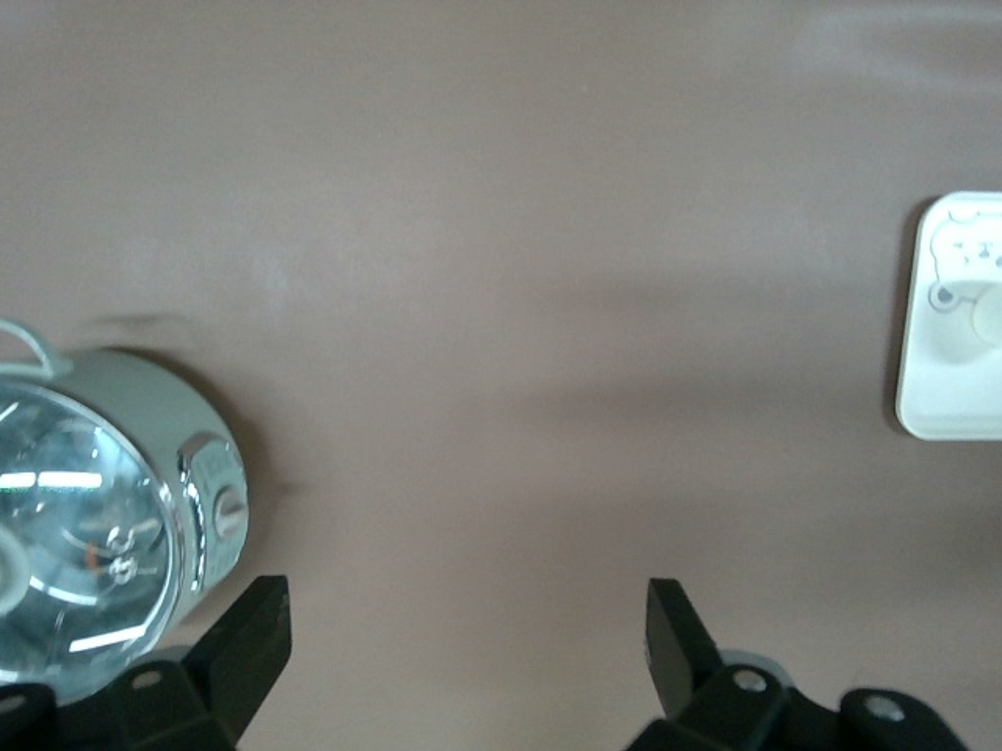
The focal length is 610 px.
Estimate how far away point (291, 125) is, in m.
0.504
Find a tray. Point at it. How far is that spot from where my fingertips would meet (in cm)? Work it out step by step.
Where the fingertips would meet: at (467, 611), depth ≈ 16.4 cm
Tray: at (949, 376), depth ≈ 55.7 cm
Forward = object depth - fingertip depth = 55.7 - 16.4 = 39.3 cm
Right of the fingertips ≈ 42.2 cm
Down from the fingertips ≈ -6.8 cm
Straight-line distance = sqrt(forward^2 + right^2 + down^2) = sqrt(39.3^2 + 42.2^2 + (-6.8)^2) = 58.1 cm
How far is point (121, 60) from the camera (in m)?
0.491
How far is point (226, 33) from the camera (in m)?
0.491
